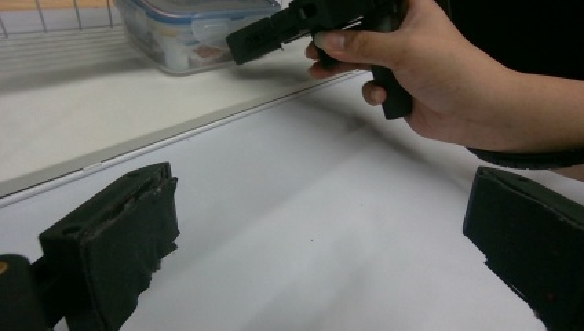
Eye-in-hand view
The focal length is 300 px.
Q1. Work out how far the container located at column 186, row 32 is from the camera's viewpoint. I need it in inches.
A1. About 9.1 in.

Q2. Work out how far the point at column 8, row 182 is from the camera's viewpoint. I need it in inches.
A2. About 5.8 in.

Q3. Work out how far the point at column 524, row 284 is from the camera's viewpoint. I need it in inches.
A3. About 2.8 in.

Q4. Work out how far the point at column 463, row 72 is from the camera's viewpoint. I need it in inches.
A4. About 7.4 in.

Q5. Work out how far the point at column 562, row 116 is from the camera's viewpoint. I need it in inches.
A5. About 7.5 in.

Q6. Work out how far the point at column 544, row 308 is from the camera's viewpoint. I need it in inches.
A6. About 2.6 in.

